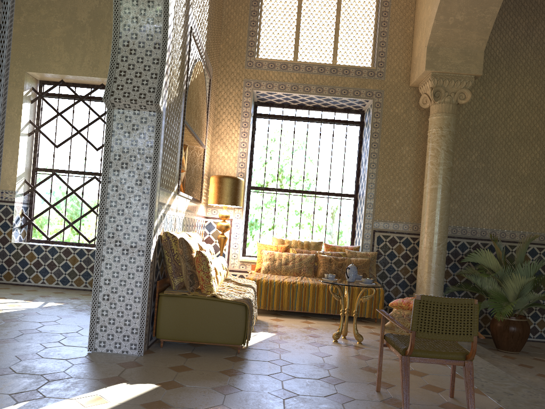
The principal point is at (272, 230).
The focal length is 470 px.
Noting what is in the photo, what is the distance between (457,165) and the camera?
36.2 feet

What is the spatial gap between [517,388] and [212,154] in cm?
775

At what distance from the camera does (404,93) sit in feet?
36.2

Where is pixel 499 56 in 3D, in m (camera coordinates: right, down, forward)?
(5.31, -4.07, 11.03)

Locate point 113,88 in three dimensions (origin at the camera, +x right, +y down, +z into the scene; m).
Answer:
(-1.98, -1.78, 5.87)

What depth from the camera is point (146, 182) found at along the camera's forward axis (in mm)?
5979

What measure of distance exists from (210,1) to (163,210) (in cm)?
489

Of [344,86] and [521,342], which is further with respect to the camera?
[344,86]

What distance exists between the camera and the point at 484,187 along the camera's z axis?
11023mm

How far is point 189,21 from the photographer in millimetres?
7353

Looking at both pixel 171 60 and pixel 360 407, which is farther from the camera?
pixel 171 60

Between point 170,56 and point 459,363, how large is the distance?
16.8 feet

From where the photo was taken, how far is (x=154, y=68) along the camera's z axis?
5.95m

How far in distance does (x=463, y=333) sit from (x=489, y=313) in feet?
23.7

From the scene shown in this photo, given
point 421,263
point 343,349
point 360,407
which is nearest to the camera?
point 360,407

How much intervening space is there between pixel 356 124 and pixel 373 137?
43.7 inches

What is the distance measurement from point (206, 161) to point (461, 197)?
595 centimetres

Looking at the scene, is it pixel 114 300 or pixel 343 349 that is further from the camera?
pixel 343 349

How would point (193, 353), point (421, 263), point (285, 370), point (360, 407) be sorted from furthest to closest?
point (421, 263) → point (193, 353) → point (285, 370) → point (360, 407)

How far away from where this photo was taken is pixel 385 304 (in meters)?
11.0

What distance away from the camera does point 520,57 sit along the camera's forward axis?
36.2 feet

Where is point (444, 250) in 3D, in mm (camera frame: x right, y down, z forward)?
(3690, 412, 10130)

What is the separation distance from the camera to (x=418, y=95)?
11.0 metres
